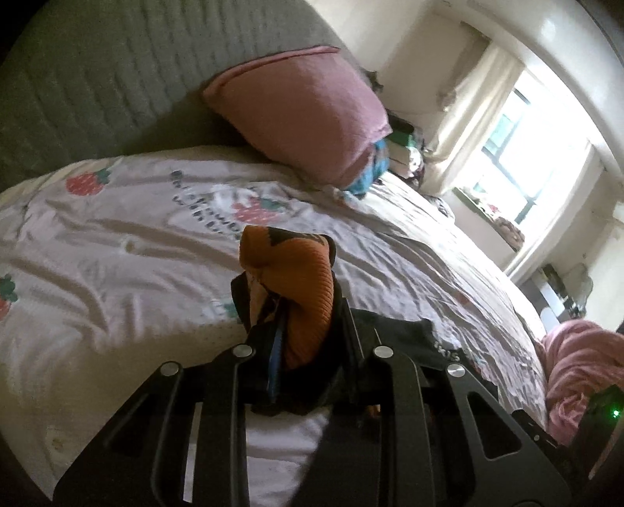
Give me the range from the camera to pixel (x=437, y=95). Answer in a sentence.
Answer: The camera sees pixel (x=437, y=95) at a depth of 198.3 cm.
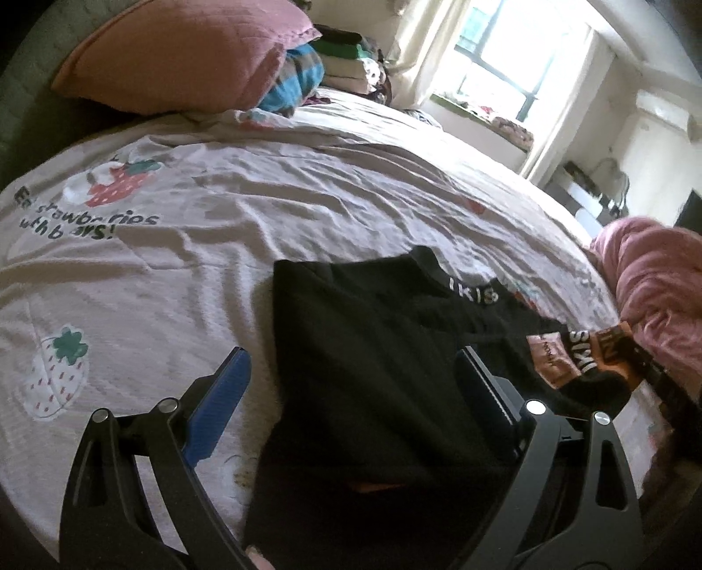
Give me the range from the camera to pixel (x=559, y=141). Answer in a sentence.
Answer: The camera sees pixel (x=559, y=141) at a depth of 189.8 cm.
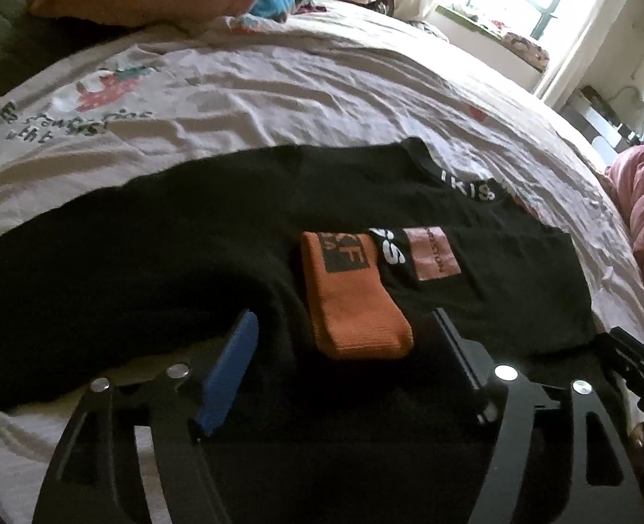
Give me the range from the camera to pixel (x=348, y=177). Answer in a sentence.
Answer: The camera sees pixel (x=348, y=177) at a depth of 23.6 cm.
